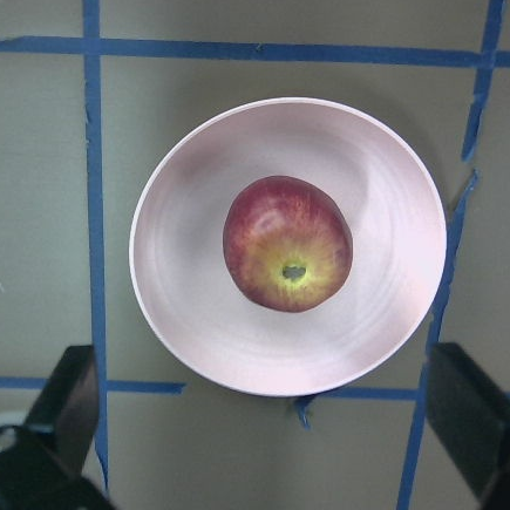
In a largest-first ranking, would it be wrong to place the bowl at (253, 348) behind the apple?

yes

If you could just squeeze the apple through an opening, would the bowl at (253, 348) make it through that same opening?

no

